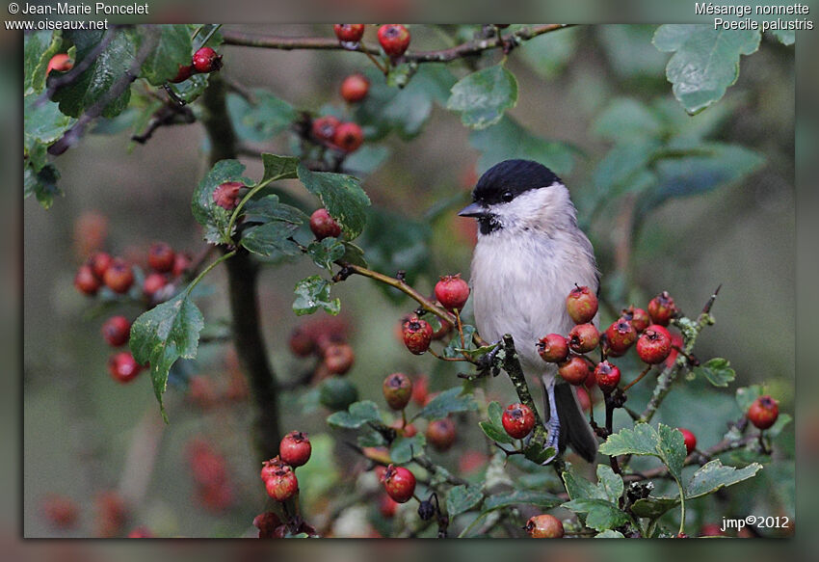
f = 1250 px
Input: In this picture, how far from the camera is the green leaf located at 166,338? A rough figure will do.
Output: Looks like 39 cm.
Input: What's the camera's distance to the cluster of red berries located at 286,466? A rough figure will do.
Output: The depth is 40 cm.
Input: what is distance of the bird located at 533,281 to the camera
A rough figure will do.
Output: The bird located at 533,281 sits about 49 cm away.
